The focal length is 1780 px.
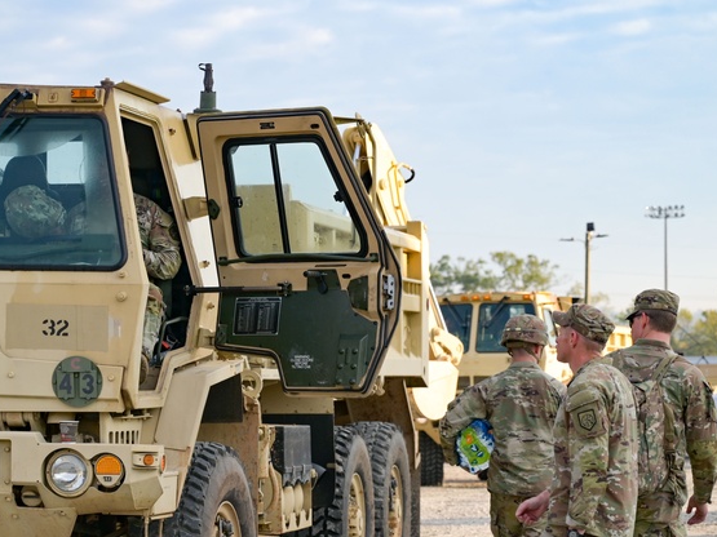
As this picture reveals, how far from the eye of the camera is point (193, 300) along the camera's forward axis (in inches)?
374

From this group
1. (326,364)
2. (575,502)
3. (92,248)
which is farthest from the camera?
(326,364)

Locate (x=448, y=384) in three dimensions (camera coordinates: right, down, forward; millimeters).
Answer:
(982, 1257, 19380)

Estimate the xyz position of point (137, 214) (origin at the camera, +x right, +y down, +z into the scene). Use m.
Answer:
(-1.12, -0.27, 9.01)

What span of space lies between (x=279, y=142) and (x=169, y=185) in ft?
4.79

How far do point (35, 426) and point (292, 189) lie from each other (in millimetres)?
3135

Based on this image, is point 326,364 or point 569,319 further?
point 326,364

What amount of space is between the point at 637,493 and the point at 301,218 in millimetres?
3924

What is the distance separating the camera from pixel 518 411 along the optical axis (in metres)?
9.74

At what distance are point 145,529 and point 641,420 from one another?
233cm

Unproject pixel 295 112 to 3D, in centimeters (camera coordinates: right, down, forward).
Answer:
(-38, -93, 1069)

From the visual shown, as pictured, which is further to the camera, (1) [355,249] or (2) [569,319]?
(1) [355,249]

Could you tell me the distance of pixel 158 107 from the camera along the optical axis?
9543 mm

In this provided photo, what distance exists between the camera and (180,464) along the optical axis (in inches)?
335

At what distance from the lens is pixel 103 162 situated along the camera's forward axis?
848 centimetres

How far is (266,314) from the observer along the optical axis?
10.7 meters

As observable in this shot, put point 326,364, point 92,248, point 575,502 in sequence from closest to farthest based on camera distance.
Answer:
point 575,502, point 92,248, point 326,364

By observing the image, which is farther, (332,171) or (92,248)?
(332,171)

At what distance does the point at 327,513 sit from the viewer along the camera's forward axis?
1155 centimetres

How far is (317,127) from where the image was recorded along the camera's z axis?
35.0ft

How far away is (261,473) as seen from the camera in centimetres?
1005

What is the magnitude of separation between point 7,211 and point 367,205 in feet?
9.46

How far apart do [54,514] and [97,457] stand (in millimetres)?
382
